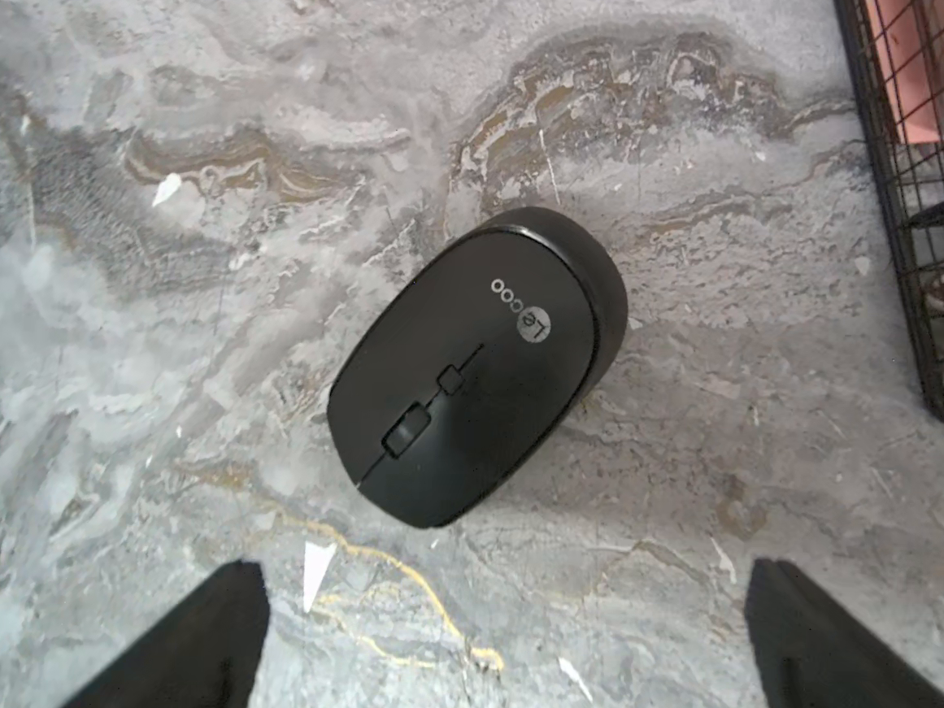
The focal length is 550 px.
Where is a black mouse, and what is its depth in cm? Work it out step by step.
Pixel: (496, 337)
Opposite edges: (359, 488), (591, 237)
Apparent span = sqrt((591 - 359)**2 + (488 - 237)**2) = 342 px
True span ~ 9.6 cm
Depth = focal length * true span / apparent span = 550 * 9.6 / 342 = 15.4 cm
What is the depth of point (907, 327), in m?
0.17
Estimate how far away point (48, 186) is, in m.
0.20
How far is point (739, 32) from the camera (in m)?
0.20
